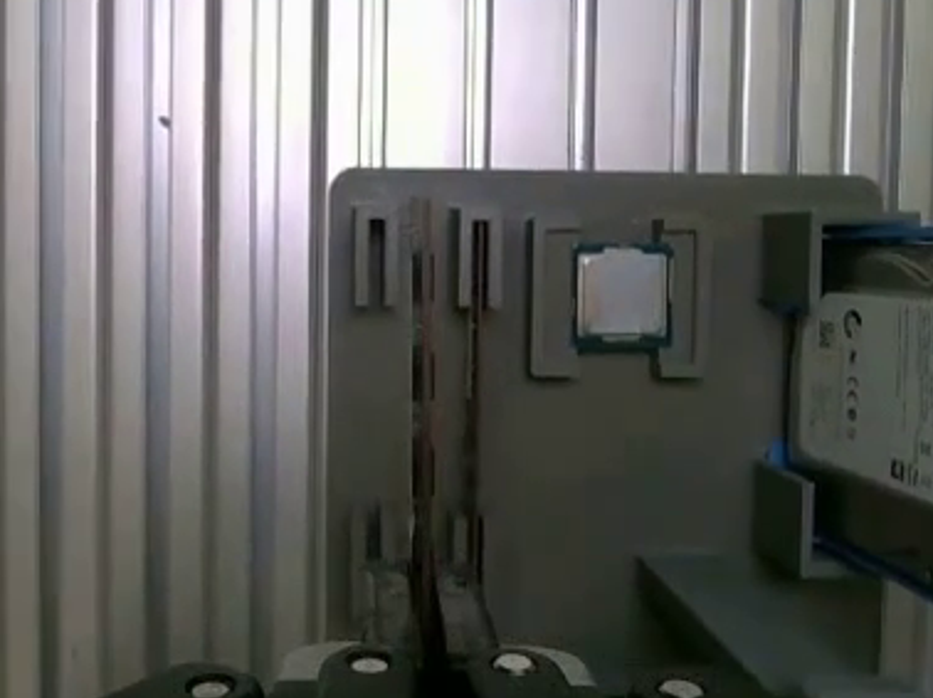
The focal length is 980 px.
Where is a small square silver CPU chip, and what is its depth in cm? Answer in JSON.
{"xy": [625, 279], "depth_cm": 34.6}
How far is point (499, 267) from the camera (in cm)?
33.4
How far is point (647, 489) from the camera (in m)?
0.361
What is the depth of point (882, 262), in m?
0.302
